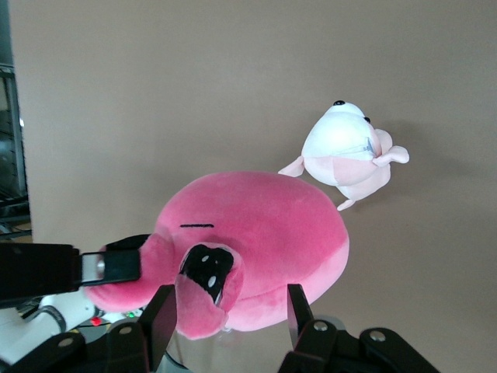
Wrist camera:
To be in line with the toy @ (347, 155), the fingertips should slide 0.134 m right.
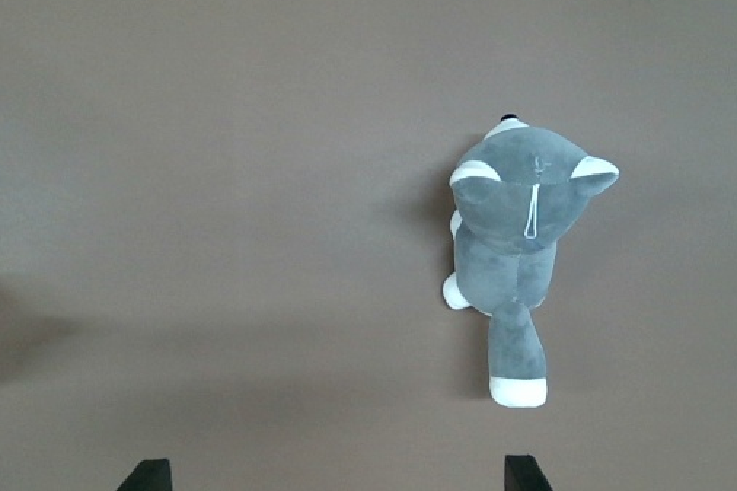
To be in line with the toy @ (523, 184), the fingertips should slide 0.135 m right.
